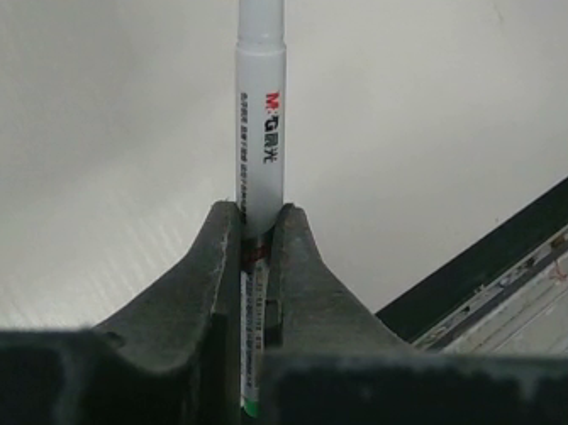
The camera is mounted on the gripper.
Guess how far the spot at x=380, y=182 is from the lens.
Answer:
11.8 inches
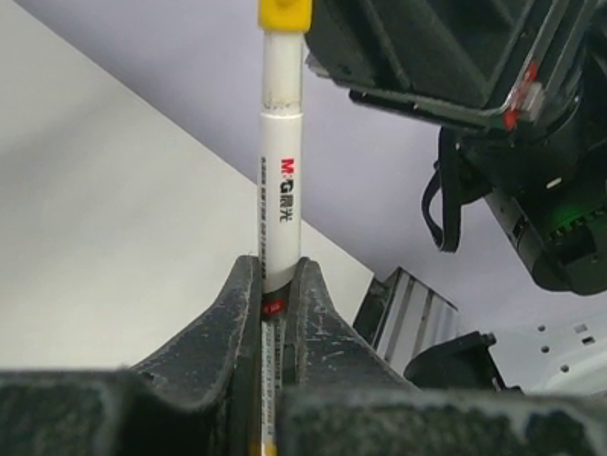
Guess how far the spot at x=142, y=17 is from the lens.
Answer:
28.1 inches
